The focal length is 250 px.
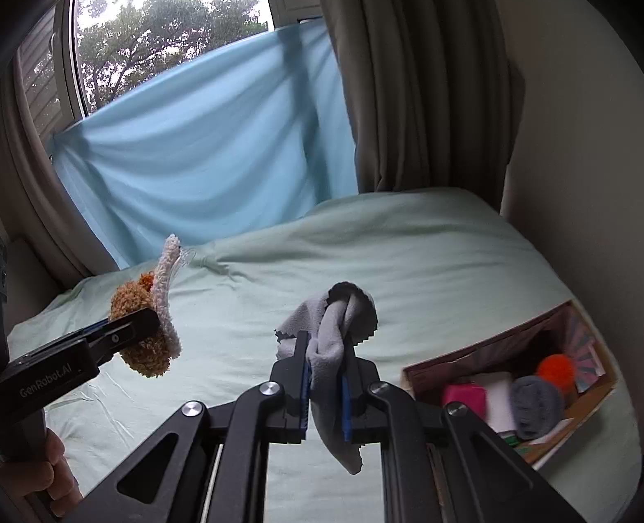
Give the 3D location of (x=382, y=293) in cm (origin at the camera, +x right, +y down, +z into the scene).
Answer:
(11.5, 6.1, 47.2)

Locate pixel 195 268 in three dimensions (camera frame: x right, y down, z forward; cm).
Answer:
(-35.5, 1.6, 64.7)

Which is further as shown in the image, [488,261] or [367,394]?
[488,261]

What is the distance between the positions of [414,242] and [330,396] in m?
0.530

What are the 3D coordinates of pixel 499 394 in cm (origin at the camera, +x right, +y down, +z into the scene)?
(24.3, 17.6, 24.2)

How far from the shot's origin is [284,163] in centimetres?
85.5

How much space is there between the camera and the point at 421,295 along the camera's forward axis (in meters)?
0.449

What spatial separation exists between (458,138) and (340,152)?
16.81 inches

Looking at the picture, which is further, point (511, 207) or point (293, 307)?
point (511, 207)

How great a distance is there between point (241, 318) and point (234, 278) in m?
0.131

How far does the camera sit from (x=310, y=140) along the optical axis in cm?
81.4

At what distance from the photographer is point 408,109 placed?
22.61 inches

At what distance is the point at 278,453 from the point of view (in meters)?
0.282

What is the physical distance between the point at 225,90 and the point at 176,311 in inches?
27.73

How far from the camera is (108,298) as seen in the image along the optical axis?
0.636 m

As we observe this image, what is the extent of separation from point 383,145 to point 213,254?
1.788 feet

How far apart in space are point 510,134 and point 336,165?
640 millimetres

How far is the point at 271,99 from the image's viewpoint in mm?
703

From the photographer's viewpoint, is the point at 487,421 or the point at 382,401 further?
the point at 487,421

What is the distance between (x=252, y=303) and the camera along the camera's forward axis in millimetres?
522

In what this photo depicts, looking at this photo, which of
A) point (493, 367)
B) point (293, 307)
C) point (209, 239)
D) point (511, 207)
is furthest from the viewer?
point (209, 239)

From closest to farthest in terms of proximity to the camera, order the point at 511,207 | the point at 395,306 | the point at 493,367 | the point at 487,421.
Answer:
the point at 487,421 → the point at 493,367 → the point at 395,306 → the point at 511,207

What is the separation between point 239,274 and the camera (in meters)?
0.590
